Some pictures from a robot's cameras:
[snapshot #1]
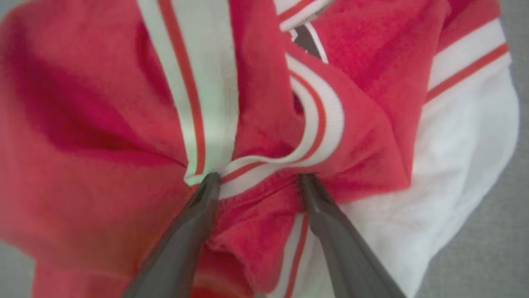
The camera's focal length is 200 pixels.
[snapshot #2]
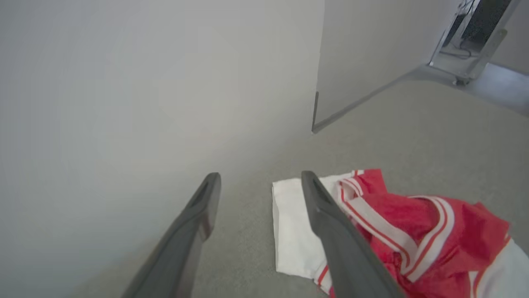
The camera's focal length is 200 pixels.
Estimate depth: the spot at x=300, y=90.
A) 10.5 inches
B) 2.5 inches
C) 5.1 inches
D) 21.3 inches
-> D
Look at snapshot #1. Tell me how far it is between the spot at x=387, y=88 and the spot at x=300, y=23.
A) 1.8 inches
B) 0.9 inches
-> A
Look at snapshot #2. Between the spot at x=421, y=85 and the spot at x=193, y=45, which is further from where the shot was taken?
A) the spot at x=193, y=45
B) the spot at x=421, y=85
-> B
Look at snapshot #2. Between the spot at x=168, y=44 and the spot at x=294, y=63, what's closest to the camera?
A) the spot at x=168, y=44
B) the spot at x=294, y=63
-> A
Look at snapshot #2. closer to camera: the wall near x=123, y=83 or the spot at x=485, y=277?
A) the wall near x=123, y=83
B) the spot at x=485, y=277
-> B
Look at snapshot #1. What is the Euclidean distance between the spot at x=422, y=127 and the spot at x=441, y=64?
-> 1.1 inches
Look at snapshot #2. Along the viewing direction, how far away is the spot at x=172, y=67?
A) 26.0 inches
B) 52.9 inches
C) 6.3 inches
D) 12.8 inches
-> D
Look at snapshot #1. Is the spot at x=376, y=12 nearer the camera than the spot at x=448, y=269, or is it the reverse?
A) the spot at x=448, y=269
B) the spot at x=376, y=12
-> B
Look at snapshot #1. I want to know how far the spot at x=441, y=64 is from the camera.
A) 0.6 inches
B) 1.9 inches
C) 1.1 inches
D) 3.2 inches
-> D
